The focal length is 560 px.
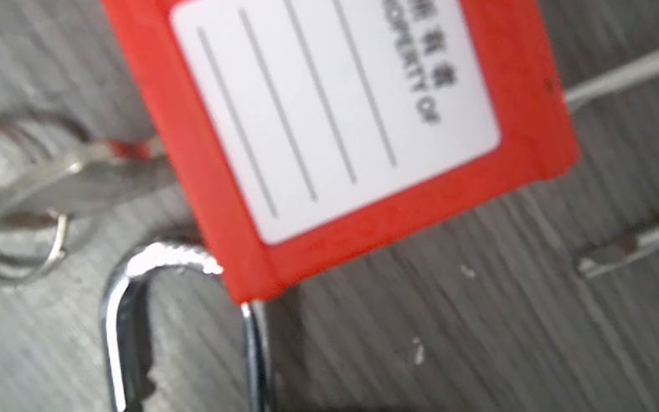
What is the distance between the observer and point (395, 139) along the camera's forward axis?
2.54 inches

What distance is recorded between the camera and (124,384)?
9.2 centimetres

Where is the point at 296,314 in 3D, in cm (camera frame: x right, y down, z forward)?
(-0.5, 1.6, 9.2)

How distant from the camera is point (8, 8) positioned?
0.264 ft

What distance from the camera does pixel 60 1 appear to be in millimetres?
80

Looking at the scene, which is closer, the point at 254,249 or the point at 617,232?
the point at 254,249

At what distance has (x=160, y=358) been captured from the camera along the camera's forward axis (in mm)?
93

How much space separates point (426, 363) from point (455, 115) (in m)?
0.046

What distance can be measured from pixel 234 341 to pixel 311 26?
52mm

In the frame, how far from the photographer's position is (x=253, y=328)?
8.7cm

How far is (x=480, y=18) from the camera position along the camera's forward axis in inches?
2.43

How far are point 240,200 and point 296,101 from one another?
1.2 centimetres

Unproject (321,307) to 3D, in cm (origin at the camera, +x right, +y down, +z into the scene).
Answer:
(-0.1, 1.5, 9.2)

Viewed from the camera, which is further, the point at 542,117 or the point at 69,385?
the point at 69,385

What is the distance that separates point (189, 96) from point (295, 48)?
1.3cm

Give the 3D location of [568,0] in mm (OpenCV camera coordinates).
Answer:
(35, -28, 81)

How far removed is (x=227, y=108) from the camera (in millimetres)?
63

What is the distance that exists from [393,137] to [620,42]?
44 mm

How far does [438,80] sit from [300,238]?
0.92 inches

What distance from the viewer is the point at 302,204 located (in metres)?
0.066
